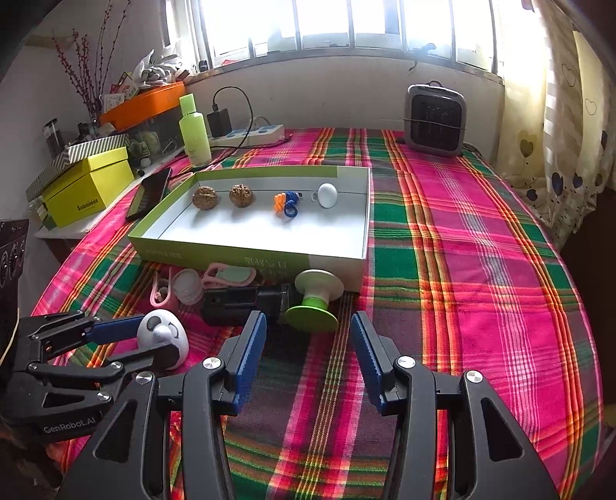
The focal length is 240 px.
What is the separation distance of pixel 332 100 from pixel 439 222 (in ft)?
1.613

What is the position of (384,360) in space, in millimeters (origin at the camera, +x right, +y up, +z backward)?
(29, -38, -79)

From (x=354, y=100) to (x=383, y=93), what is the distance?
8.2 cm

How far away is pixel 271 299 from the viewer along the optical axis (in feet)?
0.496

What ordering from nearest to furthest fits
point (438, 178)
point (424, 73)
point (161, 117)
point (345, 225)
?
point (345, 225)
point (438, 178)
point (424, 73)
point (161, 117)

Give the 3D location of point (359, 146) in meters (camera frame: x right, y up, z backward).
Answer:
(0.100, 0.209, -0.401)

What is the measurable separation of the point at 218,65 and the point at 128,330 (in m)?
0.762

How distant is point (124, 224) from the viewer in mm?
303

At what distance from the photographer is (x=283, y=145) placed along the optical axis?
0.440 metres

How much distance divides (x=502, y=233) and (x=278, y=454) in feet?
0.969

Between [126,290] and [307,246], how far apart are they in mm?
199

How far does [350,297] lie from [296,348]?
0.055 metres

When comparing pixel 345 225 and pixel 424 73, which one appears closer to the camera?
pixel 345 225

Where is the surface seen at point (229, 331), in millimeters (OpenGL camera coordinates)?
(-56, -53, -160)

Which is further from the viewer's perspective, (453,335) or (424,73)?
(424,73)

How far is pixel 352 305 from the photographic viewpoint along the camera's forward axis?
6.52 inches

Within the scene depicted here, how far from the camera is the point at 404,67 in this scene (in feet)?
1.353

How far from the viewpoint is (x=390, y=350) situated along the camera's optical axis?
0.086 m

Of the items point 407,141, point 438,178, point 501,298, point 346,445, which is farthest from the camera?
point 407,141

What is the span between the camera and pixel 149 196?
1.089 feet

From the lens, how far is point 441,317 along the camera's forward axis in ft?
0.485

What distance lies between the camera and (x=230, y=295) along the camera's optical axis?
157mm

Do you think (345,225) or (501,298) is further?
(345,225)
